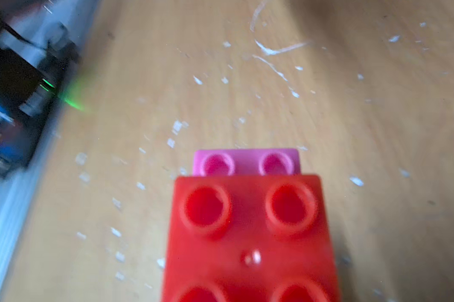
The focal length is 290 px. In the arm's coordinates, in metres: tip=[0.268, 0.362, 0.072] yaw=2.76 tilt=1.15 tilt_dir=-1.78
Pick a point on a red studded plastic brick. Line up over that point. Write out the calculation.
Red studded plastic brick: pixel (267, 254)
Spot straight below the gripper: (239, 282)
Gap right in the image ≈ 0.021 m
Gap up in the image ≈ -0.001 m
Image right, in the arm's axes = (cos(yaw), sin(yaw)) = (cos(2.76), sin(2.76)) = (-0.928, 0.372)
Image up, in the arm's axes = (-sin(yaw), cos(yaw)) = (-0.372, -0.928)
Move = gap right · image right + gap up · image up = 0.021 · (-0.928, 0.372) + (-0.001) · (-0.372, -0.928) = (-0.019, 0.009) m
New position = tip + move = (0.268, 0.362) + (-0.019, 0.009) = (0.249, 0.371) m
Length of the move = √((-0.019)² + 0.009²) = 0.021 m
Already lined up (within 0.02 m)? 0.021 ≥ 0.02, so no
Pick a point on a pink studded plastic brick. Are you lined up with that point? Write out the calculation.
Pink studded plastic brick: pixel (241, 161)
Spot straight below the gripper: (239, 282)
Gap right in the image ≈ 0.014 m
Gap up in the image ≈ 0.023 m
Image right, in the arm's axes = (cos(yaw), sin(yaw)) = (cos(2.76), sin(2.76)) = (-0.928, 0.372)
Image up, in the arm's axes = (-sin(yaw), cos(yaw)) = (-0.372, -0.928)
Move = gap right · image right + gap up · image up = 0.014 · (-0.928, 0.372) + 0.023 · (-0.372, -0.928) = (-0.022, -0.016) m
New position = tip + move = (0.268, 0.362) + (-0.022, -0.016) = (0.246, 0.346) m
Length of the move = √((-0.022)² + (-0.016)²) = 0.027 m
Lined up (within 0.02 m)? 0.027 ≥ 0.02, so no
